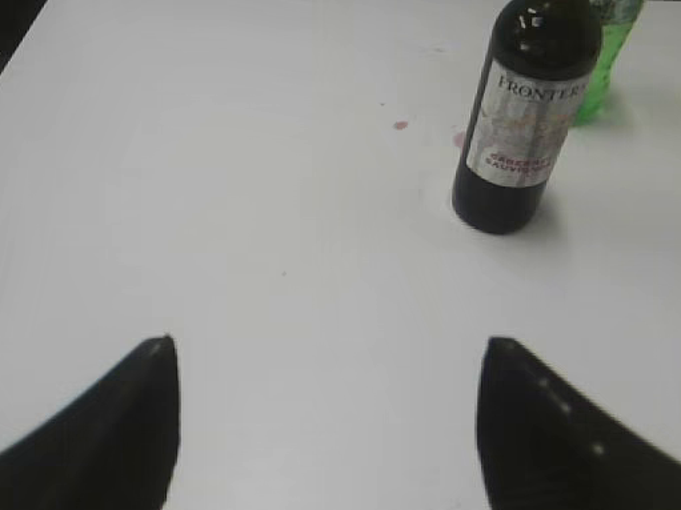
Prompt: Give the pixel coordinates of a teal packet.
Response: teal packet not found

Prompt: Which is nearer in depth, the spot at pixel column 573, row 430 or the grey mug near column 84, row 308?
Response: not in frame

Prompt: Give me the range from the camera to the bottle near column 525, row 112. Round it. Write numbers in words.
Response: thirty-seven centimetres

